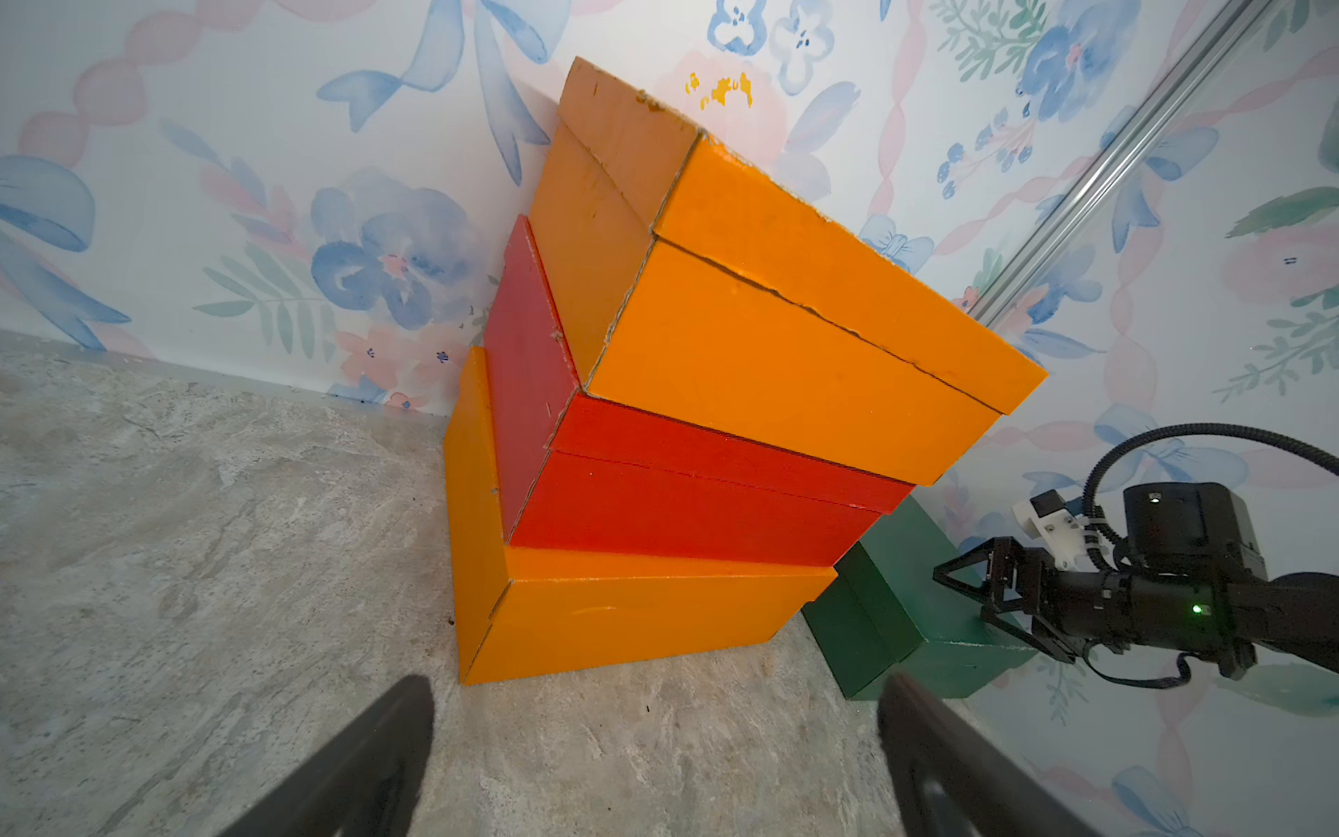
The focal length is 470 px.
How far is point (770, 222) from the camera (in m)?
0.200
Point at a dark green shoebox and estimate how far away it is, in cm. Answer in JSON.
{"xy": [886, 620], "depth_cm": 49.3}
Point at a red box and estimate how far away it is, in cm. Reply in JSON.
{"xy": [616, 478], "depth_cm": 28.2}
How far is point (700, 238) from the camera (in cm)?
19.5
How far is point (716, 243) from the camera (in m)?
0.198
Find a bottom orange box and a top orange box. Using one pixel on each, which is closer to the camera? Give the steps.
Bottom orange box: pixel (551, 608), depth: about 31.0 cm
Top orange box: pixel (741, 323), depth: about 23.1 cm
Depths: 23.1 < 31.0
Answer: top orange box
